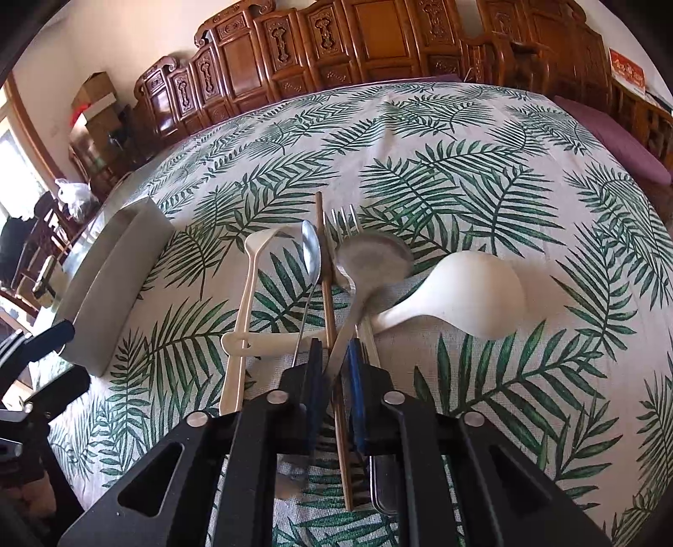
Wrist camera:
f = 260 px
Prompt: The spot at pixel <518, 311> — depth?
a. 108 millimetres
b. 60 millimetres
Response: a. 108 millimetres

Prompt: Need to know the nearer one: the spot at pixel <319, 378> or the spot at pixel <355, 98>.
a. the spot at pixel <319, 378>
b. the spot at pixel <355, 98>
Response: a. the spot at pixel <319, 378>

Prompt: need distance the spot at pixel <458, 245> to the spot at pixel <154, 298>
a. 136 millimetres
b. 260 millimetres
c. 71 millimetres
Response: b. 260 millimetres

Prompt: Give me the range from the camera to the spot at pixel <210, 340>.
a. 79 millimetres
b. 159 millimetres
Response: b. 159 millimetres

